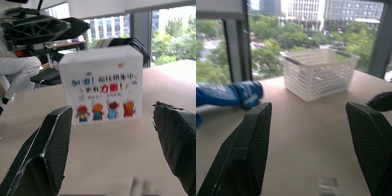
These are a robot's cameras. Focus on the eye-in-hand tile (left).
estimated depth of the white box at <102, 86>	32.0 cm.
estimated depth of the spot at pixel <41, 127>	7.2 cm.
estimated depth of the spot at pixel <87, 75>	31.2 cm.
